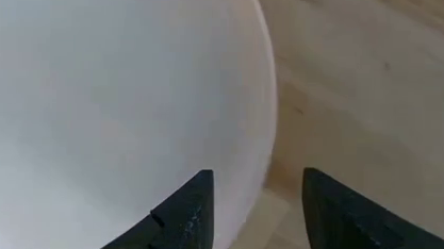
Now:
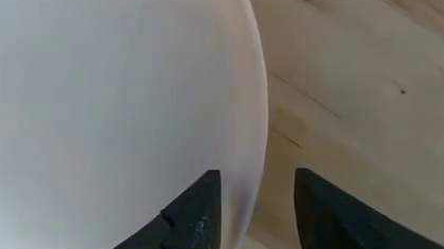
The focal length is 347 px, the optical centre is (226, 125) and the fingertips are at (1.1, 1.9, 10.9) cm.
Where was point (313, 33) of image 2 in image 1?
[310, 23]
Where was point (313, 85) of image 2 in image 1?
[313, 64]
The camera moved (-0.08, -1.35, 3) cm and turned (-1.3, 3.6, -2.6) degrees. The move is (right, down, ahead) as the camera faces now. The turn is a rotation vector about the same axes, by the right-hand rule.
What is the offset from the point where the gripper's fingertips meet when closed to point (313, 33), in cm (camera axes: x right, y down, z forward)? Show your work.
In image 1: (310, 23)
Lens distortion: small
Corrected for the turn = (310, 23) rotated by (1.3, -3.6, 2.6) degrees = (292, 19)
Parallax in x = 292 − 313 = -21 px
Pixels from centre = 292 − 226 = 66 px
Depth = (focal length × move right − pixels from centre × move ahead) ÷ parallax = (347 × (-0.08) − 66 × 3) ÷ (-21) = (-27.76 − 198) ÷ (-21) = -225.76 ÷ (-21) = 10.8 cm
Right of the camera = (x − centre x) × depth ÷ focal length = (313 − 226) × 10.8 ÷ 347 = 2.7 cm
Down from the camera = (y − centre y) × depth ÷ focal length = (33 − 125) × 10.8 ÷ 347 = -2.9 cm
From the fingertips = (right, down, depth) − fingertips = (2.7, -2.9, 10.8) − (1.1, 1.9, 10.9) = (1.6, -4.8, -0.1) cm
Would the fingertips close on that exact spot? no
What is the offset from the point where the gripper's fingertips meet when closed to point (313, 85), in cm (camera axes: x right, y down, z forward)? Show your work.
In image 1: (313, 64)
Lens distortion: small
Corrected for the turn = (313, 64) rotated by (1.3, -3.6, 2.6) degrees = (293, 60)
Parallax in y = 60 − 85 = -25 px
Pixels from centre = 60 − 125 = -65 px
Depth = (focal length × move down − pixels from centre × move ahead) ÷ parallax = (347 × (-1.35) − (-65) × 3) ÷ (-25) = (-468.45 − (-195)) ÷ (-25) = -273.45 ÷ (-25) = 10.9 cm
Right of the camera = (x − centre x) × depth ÷ focal length = (313 − 226) × 10.9 ÷ 347 = 2.7 cm
Down from the camera = (y − centre y) × depth ÷ focal length = (85 − 125) × 10.9 ÷ 347 = -1.3 cm
From the fingertips = (right, down, depth) − fingertips = (2.7, -1.3, 10.9) − (1.1, 1.9, 10.9) = (1.6, -3.2, 0.0) cm
Would the fingertips close on that exact spot? no
